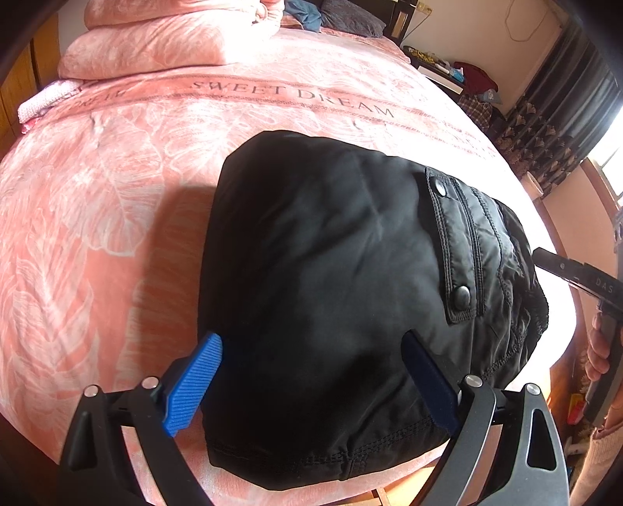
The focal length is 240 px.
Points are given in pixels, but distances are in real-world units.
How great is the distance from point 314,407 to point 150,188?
0.258m

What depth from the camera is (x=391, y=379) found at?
0.108 meters

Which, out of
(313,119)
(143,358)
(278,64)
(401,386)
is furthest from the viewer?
(278,64)

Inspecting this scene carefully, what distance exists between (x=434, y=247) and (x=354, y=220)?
5.9cm

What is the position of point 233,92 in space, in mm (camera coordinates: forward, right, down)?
(326, -137, -304)

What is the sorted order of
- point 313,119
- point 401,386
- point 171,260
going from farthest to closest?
point 313,119 → point 171,260 → point 401,386

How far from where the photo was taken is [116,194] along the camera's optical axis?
0.197 metres

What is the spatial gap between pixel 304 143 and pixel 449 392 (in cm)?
16.9

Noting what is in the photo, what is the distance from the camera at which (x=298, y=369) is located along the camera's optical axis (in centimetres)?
10.5

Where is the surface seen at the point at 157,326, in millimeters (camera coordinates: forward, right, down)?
(161, -125, 50)

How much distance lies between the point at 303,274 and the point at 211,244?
2.87 inches

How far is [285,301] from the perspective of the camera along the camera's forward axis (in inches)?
4.54

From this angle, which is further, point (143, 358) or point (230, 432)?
point (143, 358)

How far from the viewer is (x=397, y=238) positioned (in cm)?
13.8

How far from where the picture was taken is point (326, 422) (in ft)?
0.316

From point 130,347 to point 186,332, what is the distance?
5.5 centimetres

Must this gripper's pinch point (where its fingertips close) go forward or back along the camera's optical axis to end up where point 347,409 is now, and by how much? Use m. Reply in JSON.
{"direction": "back", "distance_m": 0.031}

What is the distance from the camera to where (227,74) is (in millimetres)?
367

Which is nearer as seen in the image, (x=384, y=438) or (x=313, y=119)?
(x=384, y=438)

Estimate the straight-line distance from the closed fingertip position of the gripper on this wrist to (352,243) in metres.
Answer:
0.052

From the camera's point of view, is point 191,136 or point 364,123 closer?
point 191,136

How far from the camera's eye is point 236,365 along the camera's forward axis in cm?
10.8

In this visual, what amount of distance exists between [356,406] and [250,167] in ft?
0.534

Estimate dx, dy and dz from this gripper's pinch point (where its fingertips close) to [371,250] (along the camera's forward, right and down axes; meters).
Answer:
(0.001, 0.035, -0.043)

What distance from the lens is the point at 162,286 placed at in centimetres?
17.5

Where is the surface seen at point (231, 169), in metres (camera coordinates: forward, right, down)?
(0.172, -0.063, -0.075)

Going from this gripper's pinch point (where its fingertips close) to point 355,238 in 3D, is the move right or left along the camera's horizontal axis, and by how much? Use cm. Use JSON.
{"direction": "right", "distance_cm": 2.5}
